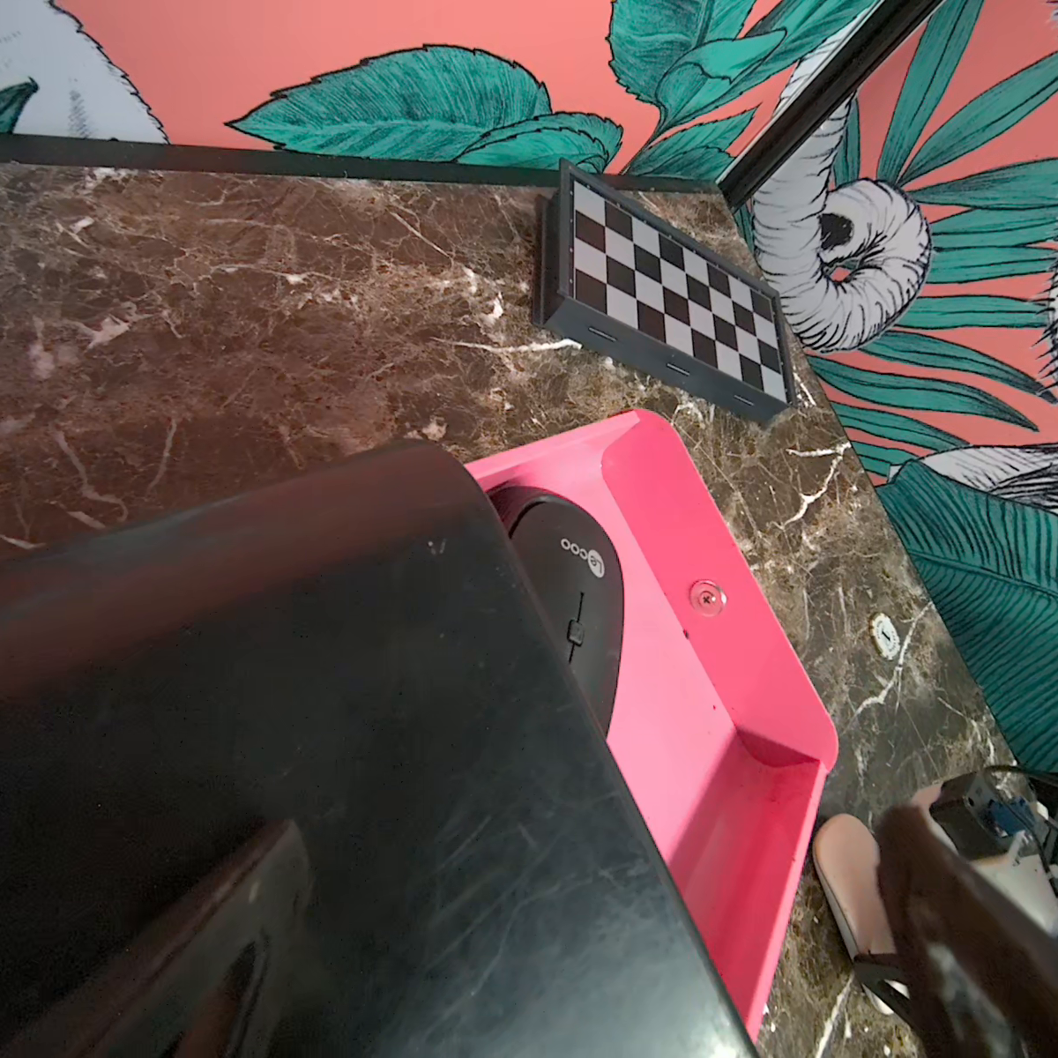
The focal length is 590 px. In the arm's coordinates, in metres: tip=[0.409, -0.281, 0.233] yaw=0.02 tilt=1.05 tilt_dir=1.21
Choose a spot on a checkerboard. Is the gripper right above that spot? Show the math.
Checkerboard: pixel (641, 295)
Going straight down, the gripper lands at: (503, 846)
Offset right in the picture: about 0.159 m
Offset up in the picture: about 0.351 m
Picture right, in the arm's axes = (cos(yaw), sin(yaw)) = (cos(0.02), sin(0.02)) = (1.000, 0.020)
Picture up, in the arm's axes = (-sin(yaw), cos(yaw)) = (-0.020, 1.000)
Move = offset right * picture right + offset up * picture up = 0.159 * (1.000, 0.020) + 0.351 * (-0.020, 1.000) = (0.152, 0.354) m
New position = tip + move = (0.409, -0.281) + (0.152, 0.354) = (0.561, 0.073) m
Distance to move = sqrt(0.152^2 + 0.354^2) = 0.385 m
Lined up (within 0.02 m)? 0.385 >= 0.02, so no
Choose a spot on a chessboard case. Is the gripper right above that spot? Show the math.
Chessboard case: pixel (564, 314)
Going straight down, the gripper lands at: (503, 846)
Offset right in the picture: about 0.099 m
Offset up in the picture: about 0.312 m
Picture right, in the arm's axes = (cos(yaw), sin(yaw)) = (cos(0.02), sin(0.02)) = (1.000, 0.020)
Picture up, in the arm's axes = (-sin(yaw), cos(yaw)) = (-0.020, 1.000)
Move = offset right * picture right + offset up * picture up = 0.099 * (1.000, 0.020) + 0.312 * (-0.020, 1.000) = (0.093, 0.314) m
New position = tip + move = (0.409, -0.281) + (0.093, 0.314) = (0.502, 0.033) m
Distance to move = sqrt(0.093^2 + 0.314^2) = 0.327 m
Lined up (within 0.02 m)? 0.327 >= 0.02, so no
